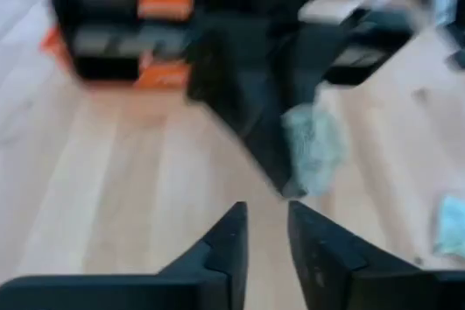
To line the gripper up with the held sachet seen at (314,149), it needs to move 22 millimetres to the right.
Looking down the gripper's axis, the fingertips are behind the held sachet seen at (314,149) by 20 millimetres.
